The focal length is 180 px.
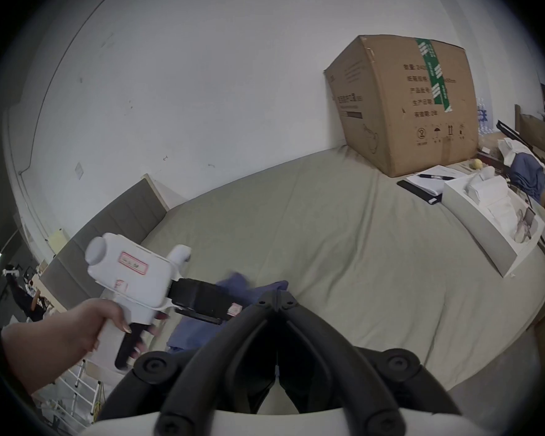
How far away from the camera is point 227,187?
112.2 cm

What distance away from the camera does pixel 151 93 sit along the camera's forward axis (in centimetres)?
87.0

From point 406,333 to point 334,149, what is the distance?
1048 mm

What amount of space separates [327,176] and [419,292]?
57.9 cm

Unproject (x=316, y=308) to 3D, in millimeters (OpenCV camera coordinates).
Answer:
(79, 162, 281)

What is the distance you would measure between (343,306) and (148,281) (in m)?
0.295

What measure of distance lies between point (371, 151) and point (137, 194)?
1.535 meters

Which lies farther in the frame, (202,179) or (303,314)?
(202,179)

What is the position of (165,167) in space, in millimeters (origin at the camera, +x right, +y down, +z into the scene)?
(-850, -405, 1203)

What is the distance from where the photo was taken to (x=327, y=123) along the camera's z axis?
0.974m

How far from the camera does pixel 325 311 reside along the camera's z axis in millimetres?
270

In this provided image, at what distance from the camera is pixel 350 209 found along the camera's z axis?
46.8 cm

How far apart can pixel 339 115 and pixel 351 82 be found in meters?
0.414

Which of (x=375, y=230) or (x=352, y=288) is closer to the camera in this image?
(x=352, y=288)

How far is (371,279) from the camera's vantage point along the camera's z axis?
0.282 m

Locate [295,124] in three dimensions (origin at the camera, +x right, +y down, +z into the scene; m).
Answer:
(0.143, -0.583, 1.000)

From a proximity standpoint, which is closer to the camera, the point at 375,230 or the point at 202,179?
the point at 375,230

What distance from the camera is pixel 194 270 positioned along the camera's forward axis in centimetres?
51.0

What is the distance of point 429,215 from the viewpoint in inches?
12.67

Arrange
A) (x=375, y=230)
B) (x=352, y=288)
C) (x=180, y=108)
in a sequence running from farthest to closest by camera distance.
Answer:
(x=180, y=108) > (x=375, y=230) > (x=352, y=288)

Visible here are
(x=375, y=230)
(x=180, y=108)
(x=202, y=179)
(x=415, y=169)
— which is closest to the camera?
(x=375, y=230)

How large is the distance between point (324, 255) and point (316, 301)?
112 millimetres

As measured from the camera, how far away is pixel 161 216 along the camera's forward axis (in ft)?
4.238
